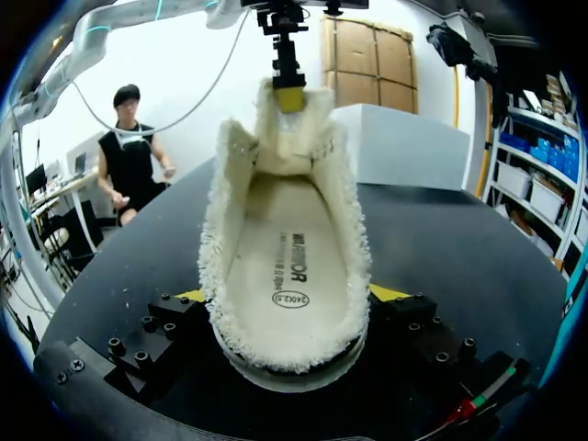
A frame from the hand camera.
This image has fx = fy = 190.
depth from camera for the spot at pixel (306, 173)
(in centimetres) 17.2 centimetres
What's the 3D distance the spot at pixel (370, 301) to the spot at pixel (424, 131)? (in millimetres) 348 millimetres
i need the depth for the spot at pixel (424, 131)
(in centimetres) 27.9 centimetres
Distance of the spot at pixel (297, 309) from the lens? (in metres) 0.084 metres
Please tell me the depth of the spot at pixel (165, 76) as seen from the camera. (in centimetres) 107.0 centimetres
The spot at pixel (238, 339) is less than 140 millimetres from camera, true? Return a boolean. true
